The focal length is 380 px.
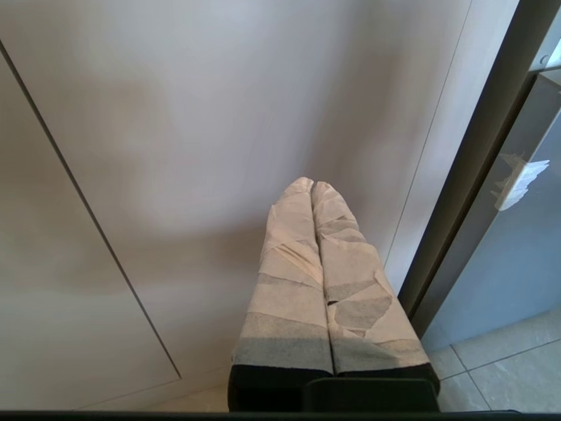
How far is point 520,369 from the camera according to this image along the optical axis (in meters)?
1.000

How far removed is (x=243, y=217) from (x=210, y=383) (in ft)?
1.903

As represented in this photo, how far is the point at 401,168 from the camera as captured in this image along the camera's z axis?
1.863ft

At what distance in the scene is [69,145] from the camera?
378mm

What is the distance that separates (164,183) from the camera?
0.450m

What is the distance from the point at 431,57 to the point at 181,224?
36.6 centimetres

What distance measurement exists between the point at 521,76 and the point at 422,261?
0.423 m

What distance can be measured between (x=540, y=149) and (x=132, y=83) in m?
0.497

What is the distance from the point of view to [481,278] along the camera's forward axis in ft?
2.450

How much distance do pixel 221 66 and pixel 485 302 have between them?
78.9 cm

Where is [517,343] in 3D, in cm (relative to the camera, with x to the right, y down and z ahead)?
(64.4, 36.2, 104.5)

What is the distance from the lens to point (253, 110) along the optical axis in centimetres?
41.9

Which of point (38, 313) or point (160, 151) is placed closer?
point (160, 151)

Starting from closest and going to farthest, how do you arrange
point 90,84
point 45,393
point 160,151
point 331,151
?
point 90,84
point 160,151
point 331,151
point 45,393

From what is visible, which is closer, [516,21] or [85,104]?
[85,104]

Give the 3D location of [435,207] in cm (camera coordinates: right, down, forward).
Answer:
(29.0, -0.7, 72.5)

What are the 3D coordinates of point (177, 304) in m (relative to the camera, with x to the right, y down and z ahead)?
(-0.172, 0.157, 0.635)

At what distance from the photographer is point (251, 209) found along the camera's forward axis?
1.731 ft

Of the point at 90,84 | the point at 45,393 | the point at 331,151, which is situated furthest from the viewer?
the point at 45,393

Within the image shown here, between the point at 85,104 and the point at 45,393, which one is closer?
the point at 85,104

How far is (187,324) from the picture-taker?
68.9cm

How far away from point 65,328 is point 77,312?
1.81 inches

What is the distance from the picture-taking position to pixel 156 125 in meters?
0.394
